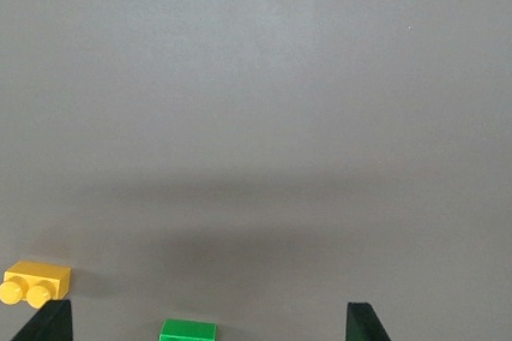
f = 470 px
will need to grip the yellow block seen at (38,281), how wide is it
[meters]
0.070 m.

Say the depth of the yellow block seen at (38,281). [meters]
0.519 m.

